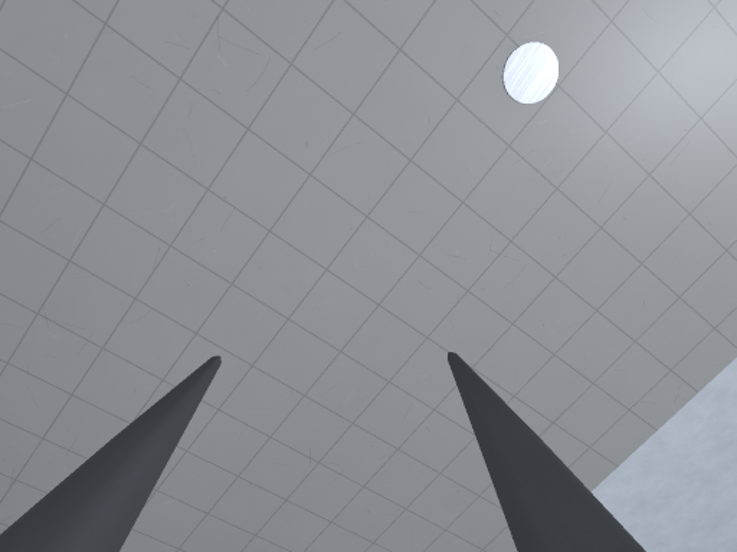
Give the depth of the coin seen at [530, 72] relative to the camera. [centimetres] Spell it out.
twenty-one centimetres

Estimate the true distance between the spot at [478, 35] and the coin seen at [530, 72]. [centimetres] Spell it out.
three centimetres

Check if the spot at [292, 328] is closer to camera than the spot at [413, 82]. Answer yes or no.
no

